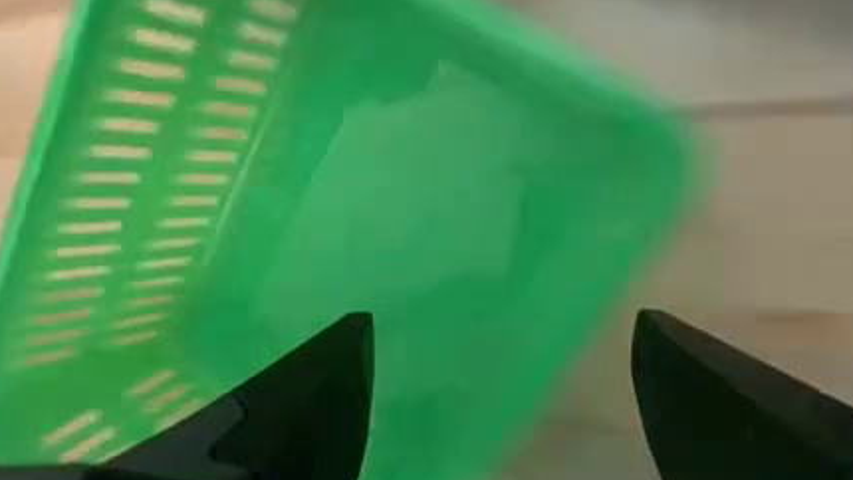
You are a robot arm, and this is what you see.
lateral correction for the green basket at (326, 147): 4 cm left.
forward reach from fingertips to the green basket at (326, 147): 7 cm.
